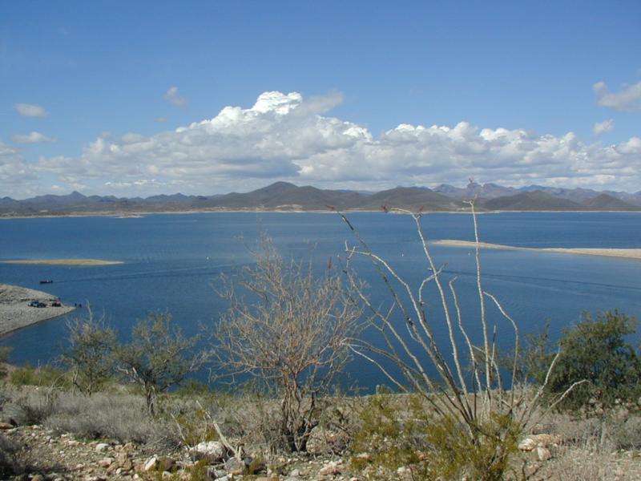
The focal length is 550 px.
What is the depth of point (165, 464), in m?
7.191
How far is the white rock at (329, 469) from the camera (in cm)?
755.5
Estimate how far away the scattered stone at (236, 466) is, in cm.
733.2
